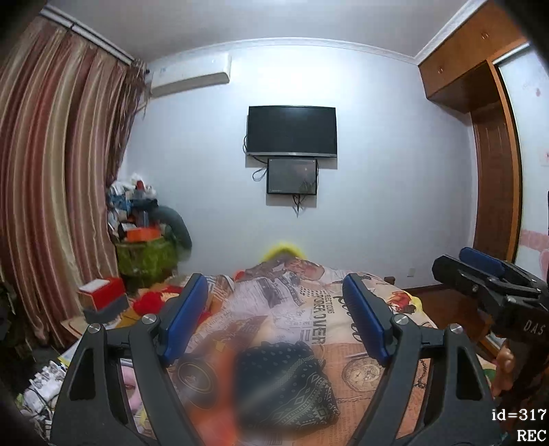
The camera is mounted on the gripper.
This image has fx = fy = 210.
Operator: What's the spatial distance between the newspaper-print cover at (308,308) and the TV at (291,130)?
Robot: 1.4 m.
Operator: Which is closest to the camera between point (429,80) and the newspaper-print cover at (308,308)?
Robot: The newspaper-print cover at (308,308).
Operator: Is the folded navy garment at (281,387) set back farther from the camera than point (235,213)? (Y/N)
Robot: N.
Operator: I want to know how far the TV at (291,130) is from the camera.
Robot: 1.6 m.
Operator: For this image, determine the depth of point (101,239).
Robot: 1.3 m.
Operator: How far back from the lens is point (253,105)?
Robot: 1.7 m.
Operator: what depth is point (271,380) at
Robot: 0.3 m.
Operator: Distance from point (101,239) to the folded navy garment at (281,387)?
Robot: 1.8 m.
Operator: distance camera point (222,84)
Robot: 1.6 m.
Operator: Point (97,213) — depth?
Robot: 1.3 m.
